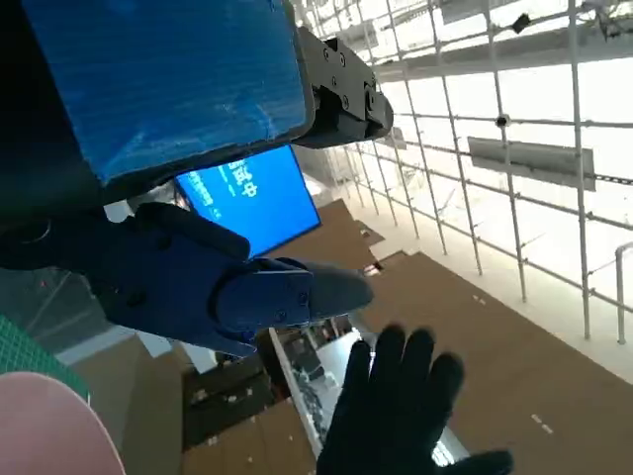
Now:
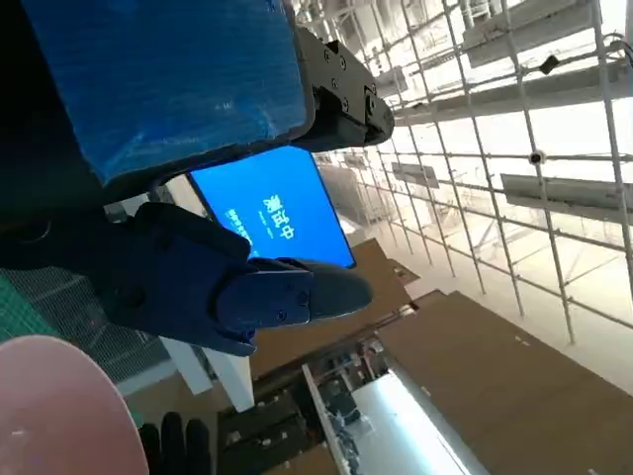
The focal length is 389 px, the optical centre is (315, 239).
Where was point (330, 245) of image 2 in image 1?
[296, 208]
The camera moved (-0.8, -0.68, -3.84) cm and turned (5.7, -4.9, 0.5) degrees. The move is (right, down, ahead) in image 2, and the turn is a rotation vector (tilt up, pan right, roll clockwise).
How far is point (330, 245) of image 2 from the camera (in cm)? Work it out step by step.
Same point in image 1: (296, 208)
Lens distortion: small
With the camera's turn undone = (296, 208) rotated by (-5.7, 4.9, -0.5) degrees = (329, 247)
Parallax in y = 247 − 245 = 2 px, too small to triangulate
Estimated depth ≈ 125.2 cm
